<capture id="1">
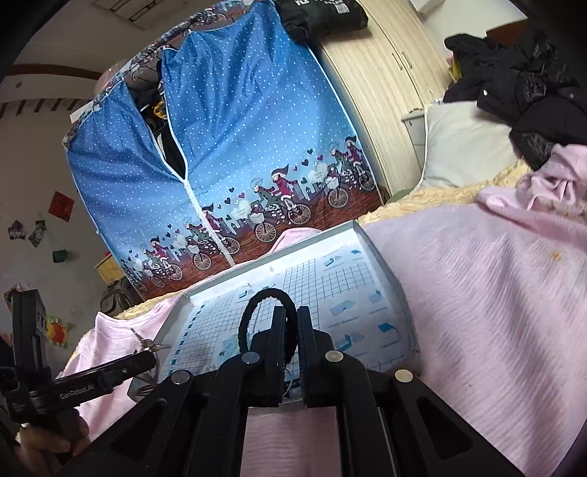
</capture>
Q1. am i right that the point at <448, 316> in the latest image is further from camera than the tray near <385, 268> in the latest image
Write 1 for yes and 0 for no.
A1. 0

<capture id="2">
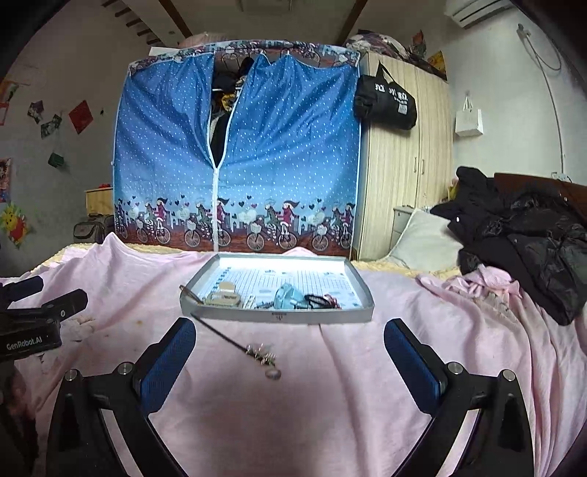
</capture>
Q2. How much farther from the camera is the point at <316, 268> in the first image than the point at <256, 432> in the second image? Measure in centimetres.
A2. 15.1

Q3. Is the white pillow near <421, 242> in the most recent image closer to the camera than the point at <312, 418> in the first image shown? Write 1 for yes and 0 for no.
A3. 0

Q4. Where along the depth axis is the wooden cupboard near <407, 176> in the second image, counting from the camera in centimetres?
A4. 119.7

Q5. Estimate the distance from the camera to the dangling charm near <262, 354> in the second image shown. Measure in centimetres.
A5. 29.3

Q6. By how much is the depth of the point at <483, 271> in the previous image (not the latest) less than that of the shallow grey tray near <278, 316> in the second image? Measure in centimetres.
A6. 21.1

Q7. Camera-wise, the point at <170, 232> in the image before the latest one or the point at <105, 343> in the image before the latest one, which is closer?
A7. point at <105, 343> in the image before the latest one

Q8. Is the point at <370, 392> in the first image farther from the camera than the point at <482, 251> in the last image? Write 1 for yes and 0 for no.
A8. 0

